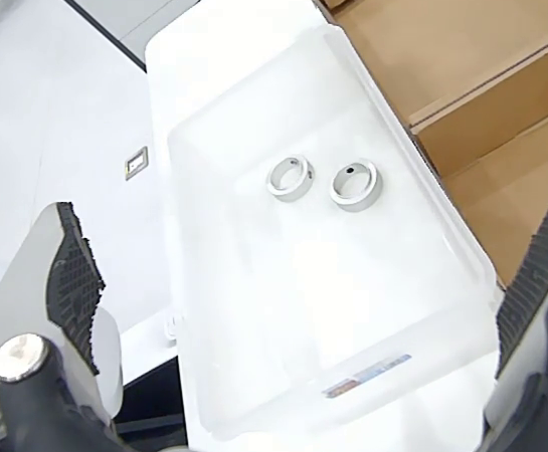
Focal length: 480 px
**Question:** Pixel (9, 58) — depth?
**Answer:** About 362.3 cm from the camera.

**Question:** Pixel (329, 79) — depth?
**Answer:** About 47.0 cm from the camera.

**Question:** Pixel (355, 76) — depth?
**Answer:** About 46.8 cm from the camera.

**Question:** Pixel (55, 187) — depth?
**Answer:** About 229.5 cm from the camera.

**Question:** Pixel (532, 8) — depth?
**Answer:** About 41.6 cm from the camera.

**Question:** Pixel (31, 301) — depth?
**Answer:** About 9.8 cm from the camera.

